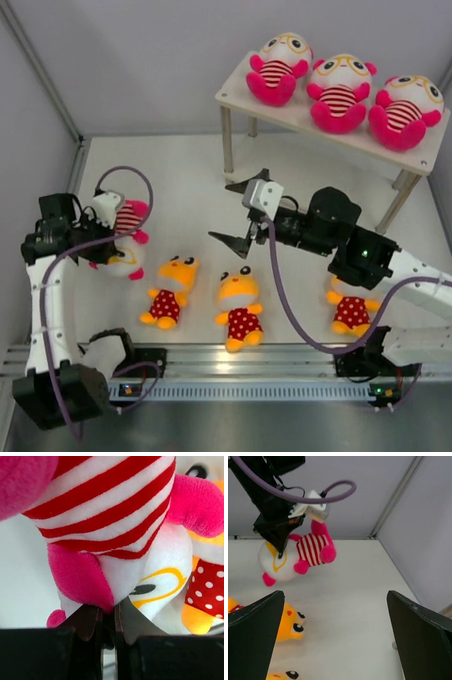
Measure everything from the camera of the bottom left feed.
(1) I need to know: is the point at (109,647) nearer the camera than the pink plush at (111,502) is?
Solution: No
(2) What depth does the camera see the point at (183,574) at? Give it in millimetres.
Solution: Maybe 150 millimetres.
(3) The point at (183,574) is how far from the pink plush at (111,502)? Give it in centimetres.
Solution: About 8.9 centimetres.
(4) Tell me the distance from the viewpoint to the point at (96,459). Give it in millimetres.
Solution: Looks like 72 millimetres.
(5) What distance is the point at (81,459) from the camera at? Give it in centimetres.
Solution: The depth is 7.1 centimetres.
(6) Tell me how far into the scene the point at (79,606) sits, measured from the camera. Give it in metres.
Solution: About 0.106 metres from the camera.
